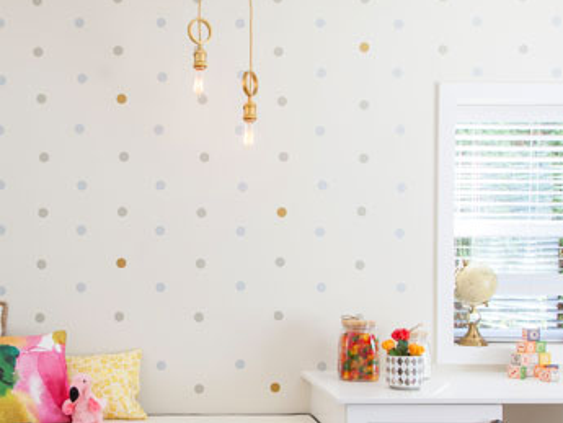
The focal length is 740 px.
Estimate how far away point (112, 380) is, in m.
2.94
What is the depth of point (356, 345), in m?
2.85
